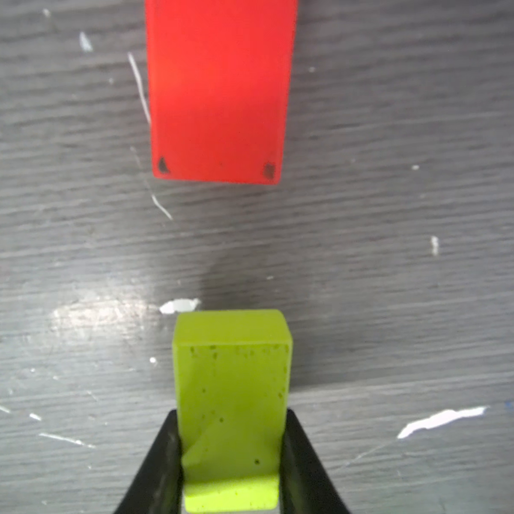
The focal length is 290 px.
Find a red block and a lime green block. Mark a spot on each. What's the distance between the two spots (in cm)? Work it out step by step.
Red block: pixel (219, 45), depth: about 5.5 cm
Lime green block: pixel (231, 347), depth: about 7.0 cm
Offset across the image: about 5.8 cm
Depth offset = 7.0 - 5.5 = 1.5 cm
Straight-line distance = sqrt(offset across the image^2 + depth offset^2) = sqrt(5.8^2 + 1.5^2) = 6.0 cm
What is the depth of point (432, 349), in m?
0.098
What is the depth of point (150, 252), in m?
0.085
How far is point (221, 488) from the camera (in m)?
0.082
